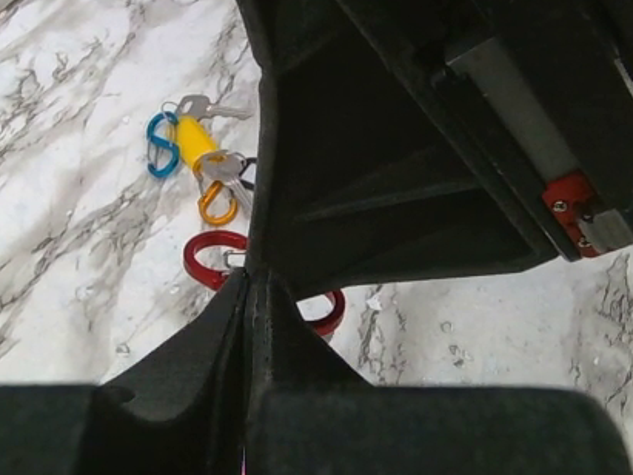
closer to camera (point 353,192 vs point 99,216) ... point 353,192
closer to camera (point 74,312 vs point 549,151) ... point 549,151
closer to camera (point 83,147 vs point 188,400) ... point 188,400
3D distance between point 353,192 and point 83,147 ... 0.32 m
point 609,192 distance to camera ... 0.09 m
